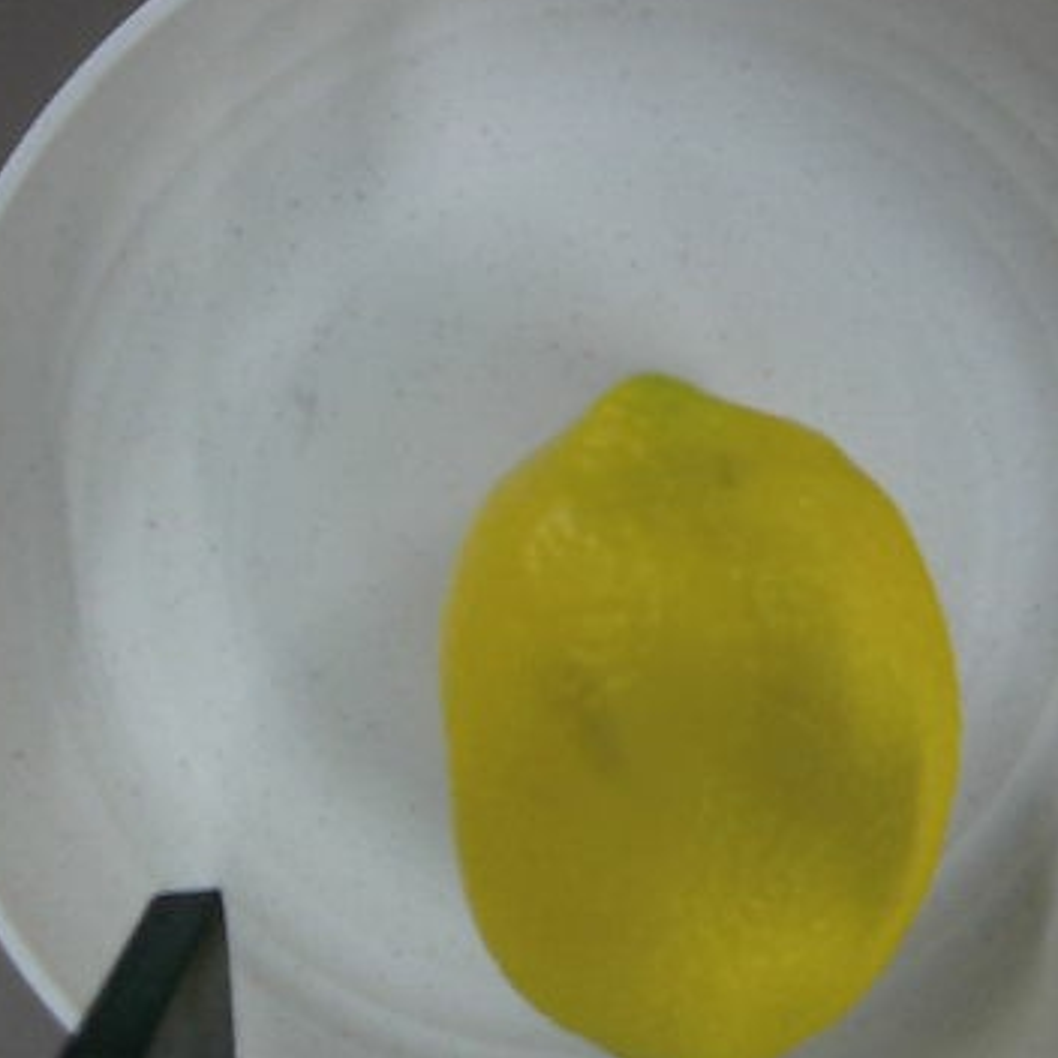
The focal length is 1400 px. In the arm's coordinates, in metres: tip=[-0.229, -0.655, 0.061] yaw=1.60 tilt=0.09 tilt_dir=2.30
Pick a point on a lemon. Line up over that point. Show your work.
Lemon: at (701, 728)
Spot straight below the gripper: (644, 915)
Error right in the image ≈ 0.006 m
Error up in the image ≈ 0.025 m
Image right, in the arm's axes = (cos(yaw), sin(yaw)) = (cos(1.60), sin(1.60)) = (-0.029, 1.000)
Image up, in the arm's axes = (-sin(yaw), cos(yaw)) = (-1.000, -0.029)
Move = error right × image right + error up × image up = 0.006 × (-0.029, 1.000) + 0.025 × (-1.000, -0.029) = (-0.025, 0.005) m
Target = tip + move = (-0.229, -0.655) + (-0.025, 0.005) = (-0.254, -0.650) m
Distance to move = √((-0.025)² + 0.005²) = 0.025 m
Lined up to begin with (within 0.02 m)? 0.025 ≥ 0.02, so no
